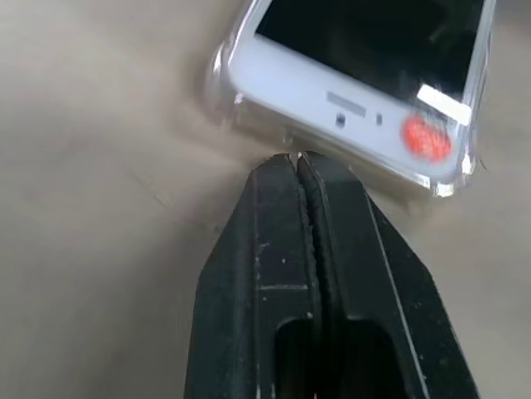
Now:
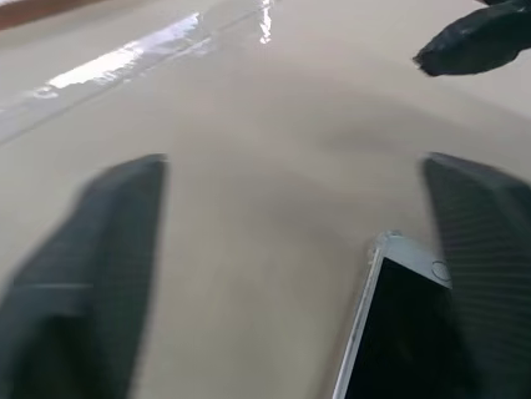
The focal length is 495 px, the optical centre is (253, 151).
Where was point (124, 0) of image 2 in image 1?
out of view
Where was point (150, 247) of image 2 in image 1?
on the gripper
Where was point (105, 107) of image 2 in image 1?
out of view
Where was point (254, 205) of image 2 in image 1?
out of view
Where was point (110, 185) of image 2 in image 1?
on the gripper
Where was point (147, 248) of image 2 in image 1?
on the gripper
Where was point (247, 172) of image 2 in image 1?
out of view
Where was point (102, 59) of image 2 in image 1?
out of view
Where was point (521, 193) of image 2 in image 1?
on the gripper
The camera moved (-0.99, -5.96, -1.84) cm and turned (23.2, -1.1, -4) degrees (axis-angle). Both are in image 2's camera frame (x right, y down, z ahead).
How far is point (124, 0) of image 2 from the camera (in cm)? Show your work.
In image 1: out of view, so can't triangulate
Depth by eye ≈ 32.3 cm
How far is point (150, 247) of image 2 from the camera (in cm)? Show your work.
In image 1: it moves with the camera, so can't triangulate
Depth by eye ≈ 8.8 cm
